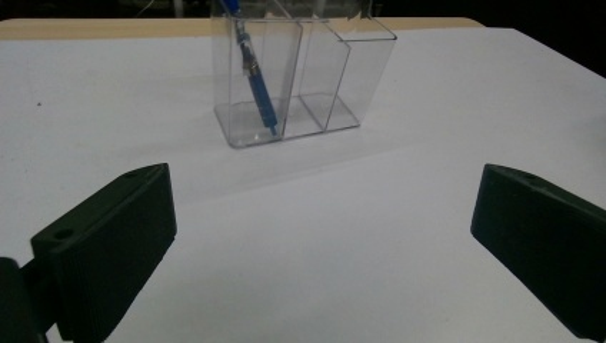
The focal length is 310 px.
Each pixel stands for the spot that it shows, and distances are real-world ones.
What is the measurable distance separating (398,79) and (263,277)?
0.29 metres

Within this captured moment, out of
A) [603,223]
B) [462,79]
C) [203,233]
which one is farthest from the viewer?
[462,79]

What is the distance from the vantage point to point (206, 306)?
16.5cm

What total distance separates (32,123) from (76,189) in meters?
0.08

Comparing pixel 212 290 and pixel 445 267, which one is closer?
pixel 212 290

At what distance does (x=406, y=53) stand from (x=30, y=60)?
1.371 ft

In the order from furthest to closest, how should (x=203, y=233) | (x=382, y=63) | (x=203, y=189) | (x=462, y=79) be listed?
(x=462, y=79)
(x=382, y=63)
(x=203, y=189)
(x=203, y=233)

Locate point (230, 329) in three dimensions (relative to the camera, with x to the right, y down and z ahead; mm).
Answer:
(-37, 81, 159)

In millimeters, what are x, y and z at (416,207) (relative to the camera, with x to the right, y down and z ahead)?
(87, 28, 238)

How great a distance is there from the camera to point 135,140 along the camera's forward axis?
0.23m

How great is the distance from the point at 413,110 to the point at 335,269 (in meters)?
0.21

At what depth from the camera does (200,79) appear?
11.87 inches

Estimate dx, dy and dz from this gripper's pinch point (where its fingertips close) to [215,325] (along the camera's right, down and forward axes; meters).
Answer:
(-0.055, 0.077, 0.048)

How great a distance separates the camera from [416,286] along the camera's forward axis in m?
0.19

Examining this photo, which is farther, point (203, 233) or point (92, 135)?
point (92, 135)

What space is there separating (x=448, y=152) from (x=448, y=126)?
1.71 inches

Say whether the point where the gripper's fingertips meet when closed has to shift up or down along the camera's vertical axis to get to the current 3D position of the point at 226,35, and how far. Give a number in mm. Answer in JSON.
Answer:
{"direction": "up", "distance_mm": 86}

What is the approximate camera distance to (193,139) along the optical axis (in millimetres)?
245

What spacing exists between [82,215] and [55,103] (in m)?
0.25

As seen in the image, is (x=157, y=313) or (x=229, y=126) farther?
(x=229, y=126)

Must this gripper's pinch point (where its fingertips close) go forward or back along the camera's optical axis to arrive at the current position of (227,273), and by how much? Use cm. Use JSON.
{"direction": "forward", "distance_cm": 6.7}

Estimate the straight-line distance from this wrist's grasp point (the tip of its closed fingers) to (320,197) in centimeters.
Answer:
11.8

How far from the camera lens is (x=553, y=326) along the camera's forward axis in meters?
0.19

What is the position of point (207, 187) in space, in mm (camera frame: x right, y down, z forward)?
(-66, 11, 216)

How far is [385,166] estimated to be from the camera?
0.26 metres

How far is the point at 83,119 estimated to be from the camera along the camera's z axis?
239mm

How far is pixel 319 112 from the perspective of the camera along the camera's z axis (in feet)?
0.83
